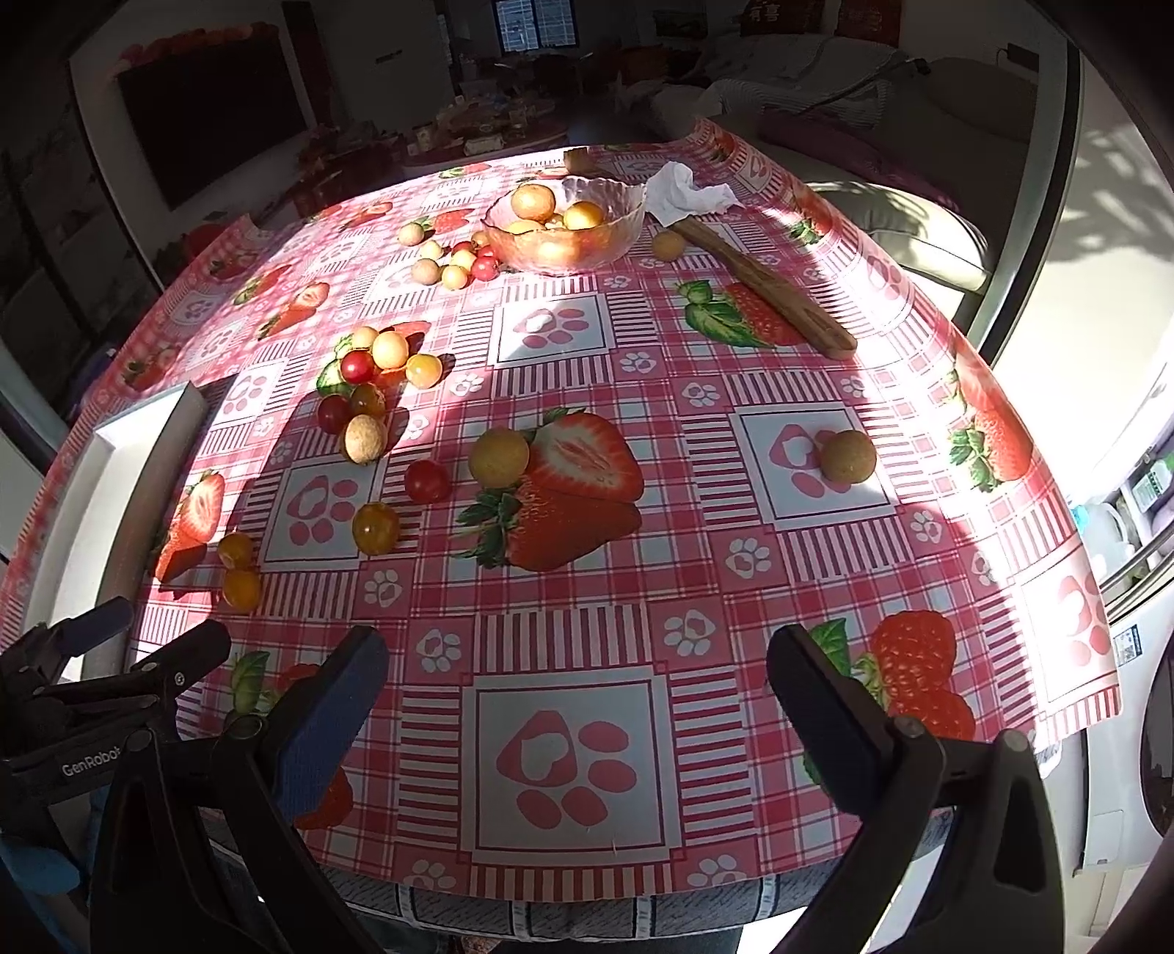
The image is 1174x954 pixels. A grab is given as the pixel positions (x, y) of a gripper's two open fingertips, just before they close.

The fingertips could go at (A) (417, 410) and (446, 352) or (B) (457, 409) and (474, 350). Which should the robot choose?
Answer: A

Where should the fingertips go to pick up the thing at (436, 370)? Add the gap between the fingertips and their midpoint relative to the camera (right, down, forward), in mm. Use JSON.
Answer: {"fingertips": [[412, 416], [431, 349]], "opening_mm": 57, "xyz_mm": [-88, -69, 243]}

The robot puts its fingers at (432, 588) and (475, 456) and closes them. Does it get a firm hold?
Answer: No

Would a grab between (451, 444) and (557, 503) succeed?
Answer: Yes

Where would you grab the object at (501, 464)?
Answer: [[451, 489], [553, 448]]

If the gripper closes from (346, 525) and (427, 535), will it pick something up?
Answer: Yes

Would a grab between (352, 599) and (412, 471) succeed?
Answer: No

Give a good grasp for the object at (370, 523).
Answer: [[322, 550], [451, 522]]

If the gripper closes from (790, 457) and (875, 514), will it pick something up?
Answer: No

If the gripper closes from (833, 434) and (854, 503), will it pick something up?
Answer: Yes

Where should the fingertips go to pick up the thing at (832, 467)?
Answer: [[803, 440], [884, 495]]

